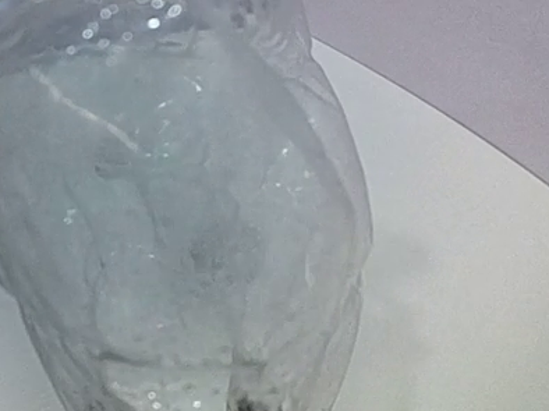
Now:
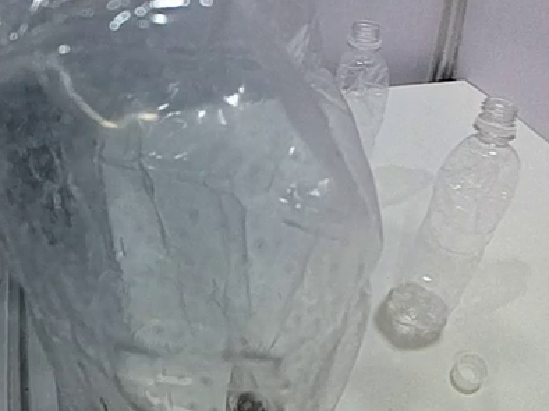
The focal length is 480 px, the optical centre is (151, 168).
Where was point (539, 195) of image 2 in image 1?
[354, 119]
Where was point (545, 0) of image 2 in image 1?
out of view
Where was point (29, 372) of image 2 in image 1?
out of view
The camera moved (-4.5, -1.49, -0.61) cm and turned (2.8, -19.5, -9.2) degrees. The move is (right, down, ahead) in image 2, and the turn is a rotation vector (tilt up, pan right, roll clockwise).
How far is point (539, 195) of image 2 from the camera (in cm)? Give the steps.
Same point in image 1: (354, 119)
Lens distortion: too large to triangulate
Depth: about 47.6 cm
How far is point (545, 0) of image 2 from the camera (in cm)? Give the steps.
Same point in image 1: out of view, so can't triangulate
Depth: about 53.4 cm
